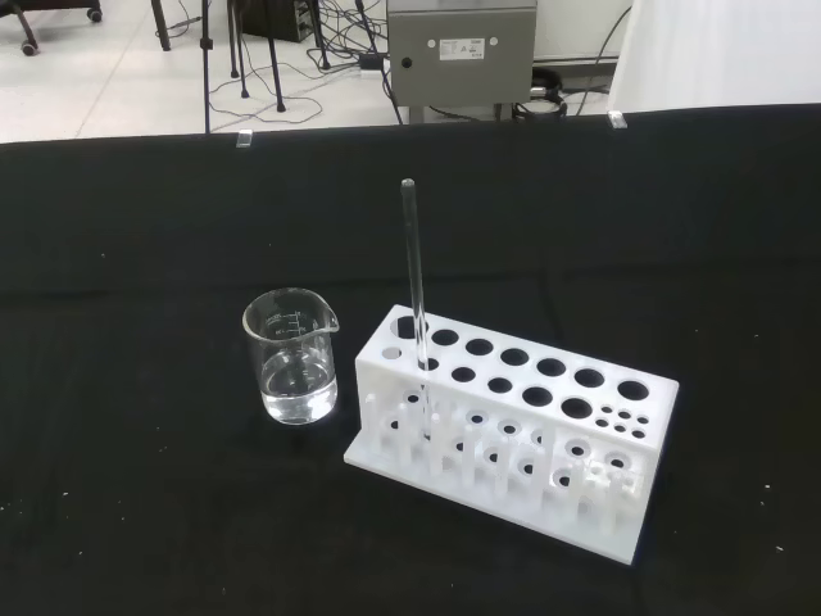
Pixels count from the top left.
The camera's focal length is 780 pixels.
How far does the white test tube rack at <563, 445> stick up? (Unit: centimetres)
9.1 cm
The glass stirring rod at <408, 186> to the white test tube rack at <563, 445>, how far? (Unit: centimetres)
21.5 cm
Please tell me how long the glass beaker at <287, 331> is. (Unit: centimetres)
11.4 cm
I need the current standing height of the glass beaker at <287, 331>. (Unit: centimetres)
10.0 cm
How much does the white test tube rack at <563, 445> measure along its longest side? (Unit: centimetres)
22.7 cm
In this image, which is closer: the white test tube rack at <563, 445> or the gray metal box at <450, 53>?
the white test tube rack
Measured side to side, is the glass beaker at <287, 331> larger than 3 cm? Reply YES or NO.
YES
